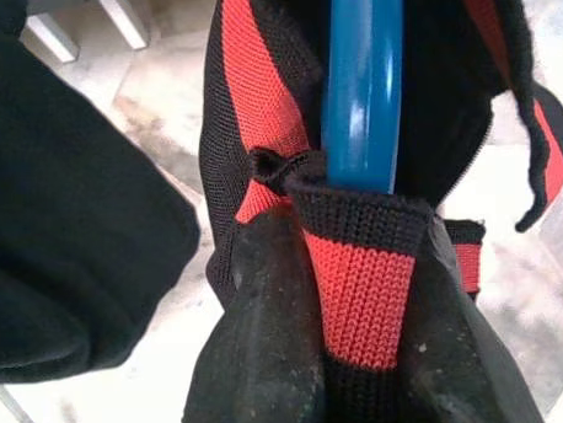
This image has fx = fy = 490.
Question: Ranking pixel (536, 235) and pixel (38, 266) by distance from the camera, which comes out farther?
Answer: pixel (536, 235)

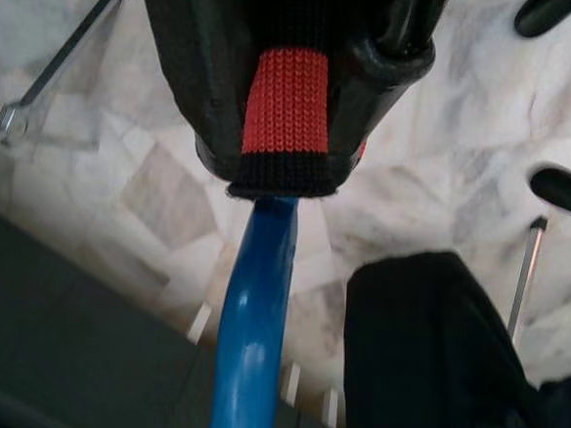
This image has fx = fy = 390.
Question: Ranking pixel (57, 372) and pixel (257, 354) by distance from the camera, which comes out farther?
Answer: pixel (57, 372)

